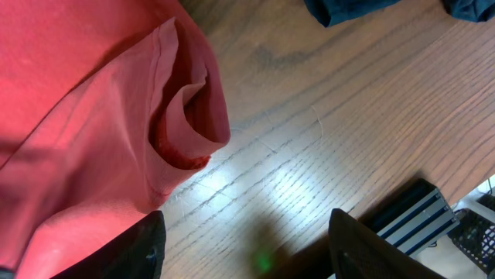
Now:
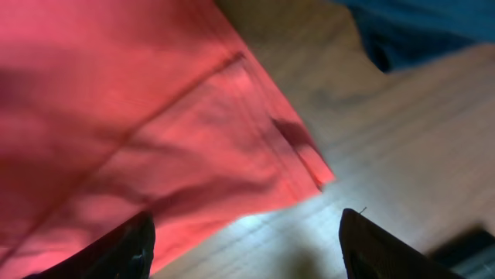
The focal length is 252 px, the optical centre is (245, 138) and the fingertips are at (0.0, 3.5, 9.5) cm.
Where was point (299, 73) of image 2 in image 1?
[238, 29]
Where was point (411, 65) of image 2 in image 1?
[351, 16]
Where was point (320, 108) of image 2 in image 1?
[263, 67]
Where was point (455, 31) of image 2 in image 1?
out of view
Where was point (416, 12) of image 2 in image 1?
out of view
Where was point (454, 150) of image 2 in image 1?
[394, 104]
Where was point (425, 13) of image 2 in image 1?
out of view
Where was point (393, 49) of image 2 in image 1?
[332, 0]
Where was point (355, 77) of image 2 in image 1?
[297, 32]
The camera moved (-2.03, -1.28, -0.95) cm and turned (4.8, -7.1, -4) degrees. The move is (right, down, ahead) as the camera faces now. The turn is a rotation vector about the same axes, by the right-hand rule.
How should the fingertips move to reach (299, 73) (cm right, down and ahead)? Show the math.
Match in image 1: (238, 29)
Lens distortion: small
With the camera's turn undone = (238, 29) rotated by (-4.8, 7.1, 4) degrees = (276, 54)
Parallax in x = 276 - 299 = -23 px
Pixels from centre = 276 - 245 = 31 px
Depth = (focal length × move right - pixels from centre × move ahead) / parallax = (252 × (-2.03) - 31 × (-0.95)) / (-23) = (-511.56 - (-29.45)) / (-23) = -482.11 / (-23) = 21.0 cm
Right of the camera = (x - centre x) × depth / focal length = (299 - 245) × 21.0 / 252 = 4.5 cm
Down from the camera = (y - centre y) × depth / focal length = (73 - 138) × 21.0 / 252 = -5.4 cm
Offset = (right, down, depth) - fingertips = (4.5, -5.4, 21.0) - (0.0, 3.5, 9.5) = (4.5, -8.9, 11.5) cm
Would closing now pinch that exact spot? no
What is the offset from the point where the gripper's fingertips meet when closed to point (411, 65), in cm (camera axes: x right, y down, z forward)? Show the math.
Match in image 1: (351, 16)
Lens distortion: small
With the camera's turn undone = (351, 16) rotated by (-4.8, 7.1, 4) degrees = (393, 43)
Parallax in y = 43 - 65 = -22 px
Pixels from centre = 43 - 138 = -95 px
Depth = (focal length × move down - pixels from centre × move ahead) / parallax = (252 × (-1.28) - (-95) × (-0.95)) / (-22) = (-322.56 - 90.25) / (-22) = -412.81 / (-22) = 18.8 cm
Right of the camera ≈ 12.6 cm
Down from the camera ≈ -5.5 cm
Offset = (right, down, depth) - fingertips = (12.6, -5.5, 18.8) - (0.0, 3.5, 9.5) = (12.6, -9.0, 9.3) cm
Would closing now pinch that exact spot? no
